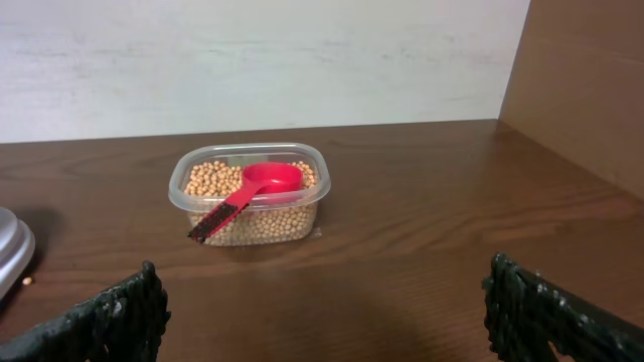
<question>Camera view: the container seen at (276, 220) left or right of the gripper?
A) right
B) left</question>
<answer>B</answer>
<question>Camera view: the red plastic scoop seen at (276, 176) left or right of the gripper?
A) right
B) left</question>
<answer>B</answer>
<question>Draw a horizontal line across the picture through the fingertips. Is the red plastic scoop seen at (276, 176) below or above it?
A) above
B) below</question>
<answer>A</answer>
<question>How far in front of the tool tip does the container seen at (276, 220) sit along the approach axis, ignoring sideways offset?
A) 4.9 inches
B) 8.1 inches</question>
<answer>B</answer>
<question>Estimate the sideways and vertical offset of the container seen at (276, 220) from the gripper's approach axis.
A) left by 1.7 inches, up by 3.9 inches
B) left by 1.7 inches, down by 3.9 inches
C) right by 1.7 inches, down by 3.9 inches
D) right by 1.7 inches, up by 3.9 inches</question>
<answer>B</answer>
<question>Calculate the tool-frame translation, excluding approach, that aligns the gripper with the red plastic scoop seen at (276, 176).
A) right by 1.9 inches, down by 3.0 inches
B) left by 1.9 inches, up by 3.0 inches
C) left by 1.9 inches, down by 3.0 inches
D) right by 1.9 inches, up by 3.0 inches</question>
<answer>C</answer>
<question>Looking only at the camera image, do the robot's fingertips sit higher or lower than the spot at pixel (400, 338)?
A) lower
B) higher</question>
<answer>B</answer>
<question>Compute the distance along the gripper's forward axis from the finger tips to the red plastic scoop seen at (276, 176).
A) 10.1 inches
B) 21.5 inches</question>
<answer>A</answer>
